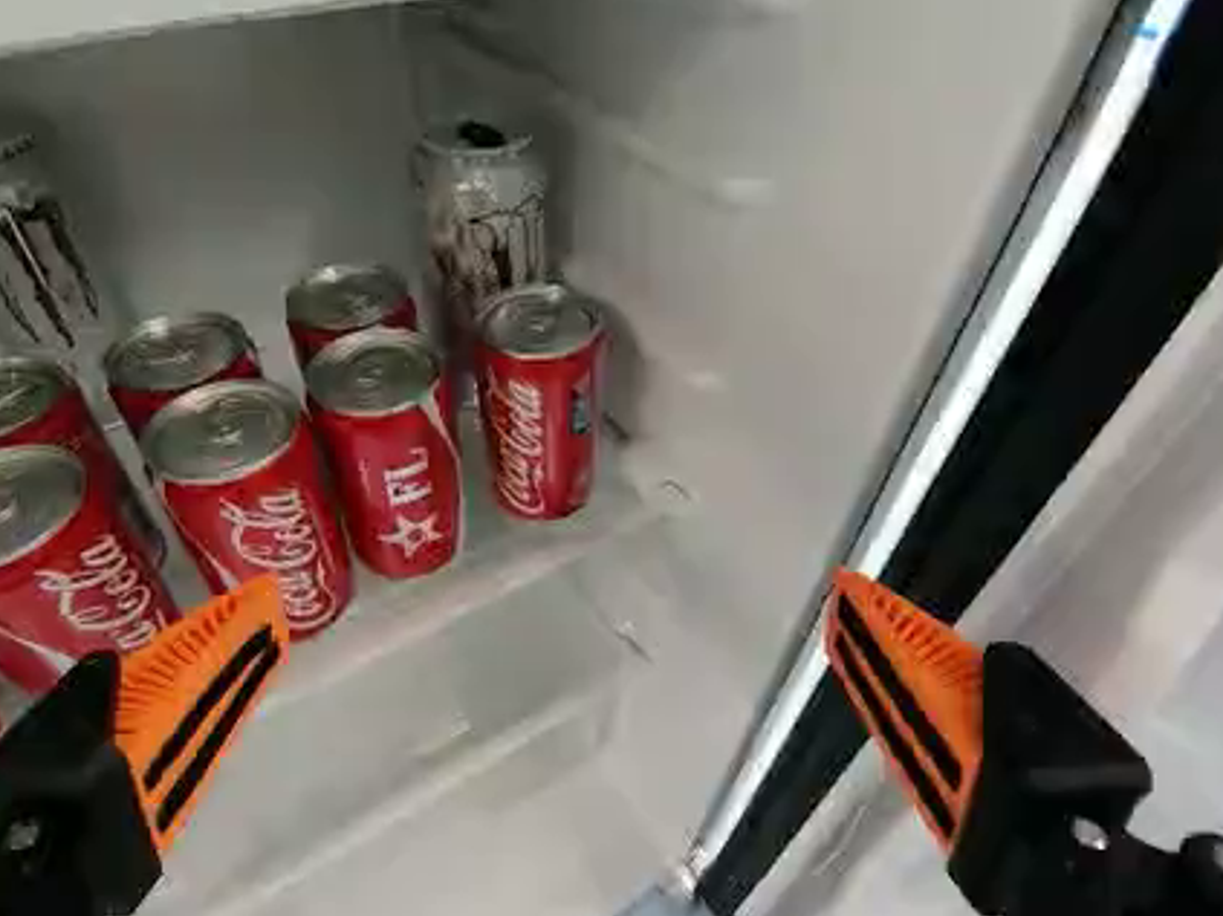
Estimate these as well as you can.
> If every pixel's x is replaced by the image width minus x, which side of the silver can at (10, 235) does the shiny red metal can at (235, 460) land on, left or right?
left
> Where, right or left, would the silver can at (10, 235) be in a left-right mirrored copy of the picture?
right
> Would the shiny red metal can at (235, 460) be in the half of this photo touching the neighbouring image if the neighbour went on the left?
yes
